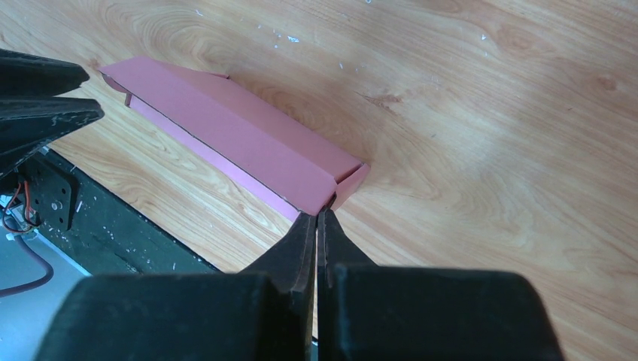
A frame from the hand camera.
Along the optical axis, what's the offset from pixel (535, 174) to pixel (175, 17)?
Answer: 6.0cm
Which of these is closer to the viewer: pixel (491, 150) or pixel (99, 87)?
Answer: pixel (491, 150)
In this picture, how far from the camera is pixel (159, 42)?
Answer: 25.7cm
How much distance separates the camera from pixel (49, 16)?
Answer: 29.4cm
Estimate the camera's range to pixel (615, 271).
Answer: 18.3cm
